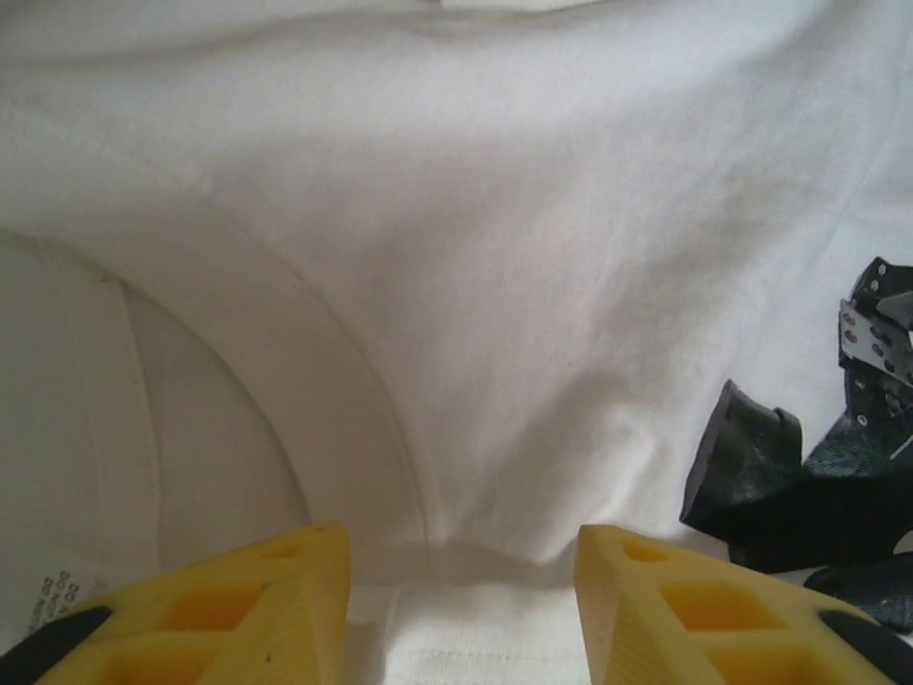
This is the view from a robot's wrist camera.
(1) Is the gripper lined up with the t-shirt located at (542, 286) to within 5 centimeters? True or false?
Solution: True
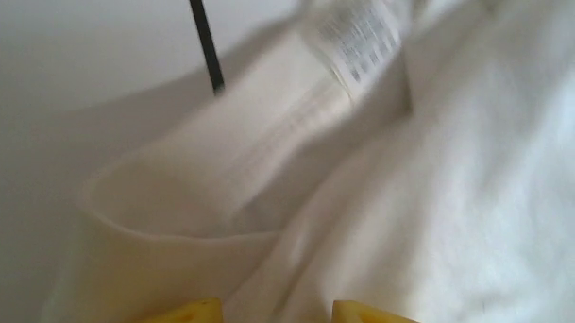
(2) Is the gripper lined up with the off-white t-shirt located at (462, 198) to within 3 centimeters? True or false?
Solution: False
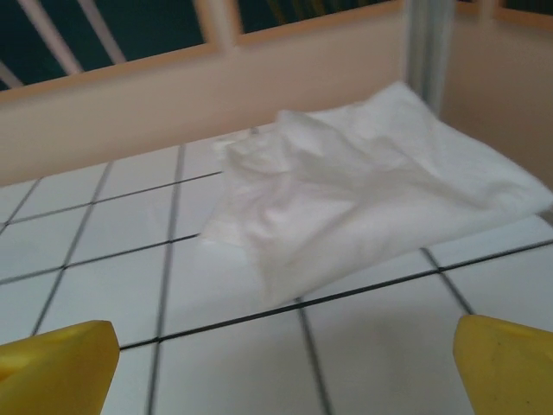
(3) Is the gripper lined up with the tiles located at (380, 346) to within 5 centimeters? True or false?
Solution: False
